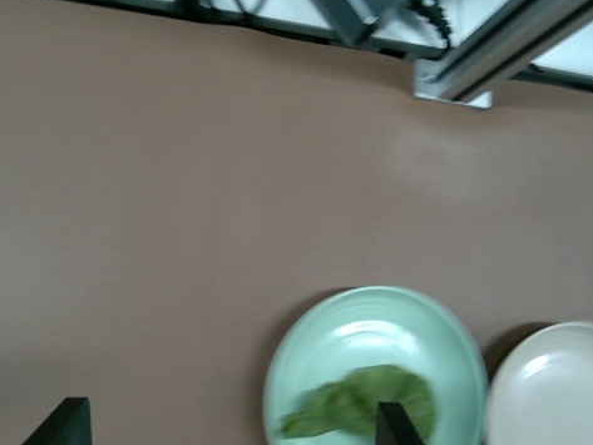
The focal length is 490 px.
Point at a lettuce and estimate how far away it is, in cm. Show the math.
Pixel: (361, 399)
Endpoints: (357, 434), (358, 368)
Size in pixels = √((358 - 357)² + (434 - 368)²) = 66 px
Actual size ≈ 5.5 cm
Depth = focal length · actual size / size in pixels = 490 · 5.5 / 66 = 40.8 cm
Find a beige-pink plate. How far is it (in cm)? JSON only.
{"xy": [574, 411], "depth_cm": 47.5}
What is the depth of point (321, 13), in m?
0.472
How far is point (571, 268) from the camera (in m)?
0.499
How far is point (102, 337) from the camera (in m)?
0.404
